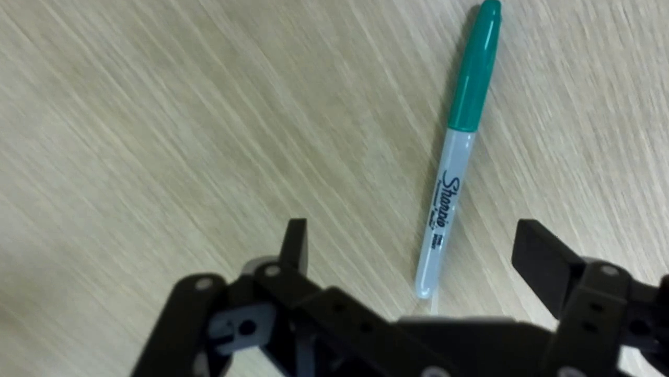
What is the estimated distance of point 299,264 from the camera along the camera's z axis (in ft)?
0.423

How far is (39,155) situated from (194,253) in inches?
3.01

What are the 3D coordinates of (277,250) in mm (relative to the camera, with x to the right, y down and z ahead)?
(-29, 29, 187)

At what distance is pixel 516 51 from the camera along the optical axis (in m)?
0.161

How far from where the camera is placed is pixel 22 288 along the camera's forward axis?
186 millimetres

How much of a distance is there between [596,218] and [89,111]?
0.780ft

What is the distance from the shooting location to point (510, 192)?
0.602ft

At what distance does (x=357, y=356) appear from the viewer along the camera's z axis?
7.8cm

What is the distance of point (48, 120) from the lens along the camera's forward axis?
0.524 feet

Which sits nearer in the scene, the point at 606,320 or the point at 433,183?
the point at 606,320

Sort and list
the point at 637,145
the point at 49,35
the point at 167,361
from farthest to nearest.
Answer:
the point at 637,145 → the point at 49,35 → the point at 167,361

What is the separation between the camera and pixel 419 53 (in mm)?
159

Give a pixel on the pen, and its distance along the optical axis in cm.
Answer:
(460,138), 16.4 cm

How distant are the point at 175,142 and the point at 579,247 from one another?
0.202m

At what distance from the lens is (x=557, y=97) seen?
169 millimetres

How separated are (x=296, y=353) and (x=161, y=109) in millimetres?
116

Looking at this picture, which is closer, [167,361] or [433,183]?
[167,361]

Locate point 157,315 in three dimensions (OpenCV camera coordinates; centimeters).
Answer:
(-9.2, 6.4, 19.5)
